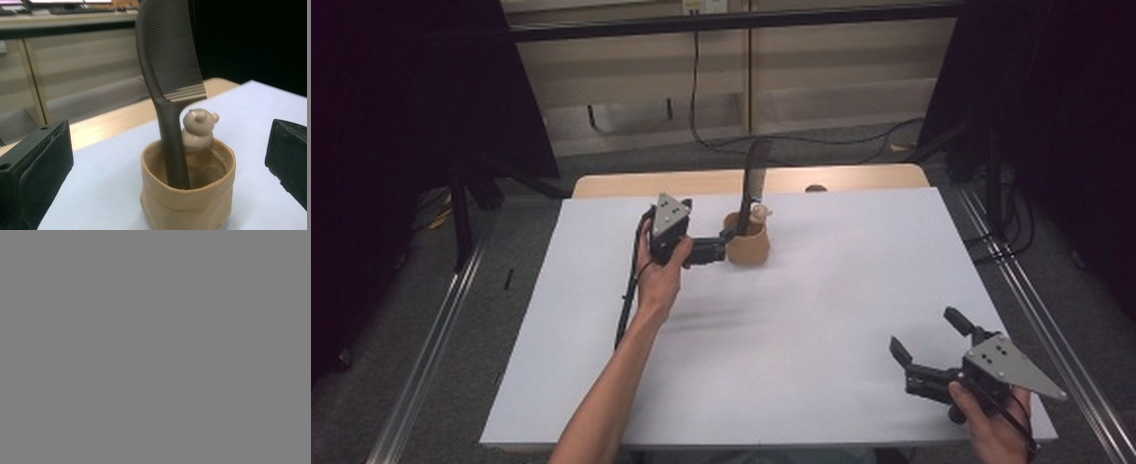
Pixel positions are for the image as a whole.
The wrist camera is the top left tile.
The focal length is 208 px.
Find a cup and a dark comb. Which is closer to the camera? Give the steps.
Cup: at (188, 202), depth ≈ 14.0 cm
Dark comb: at (169, 72), depth ≈ 17.2 cm
Comparison: 14.0 < 17.2
Closer: cup
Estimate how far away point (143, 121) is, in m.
0.390
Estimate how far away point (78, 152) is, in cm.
28.1
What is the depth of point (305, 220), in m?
0.201
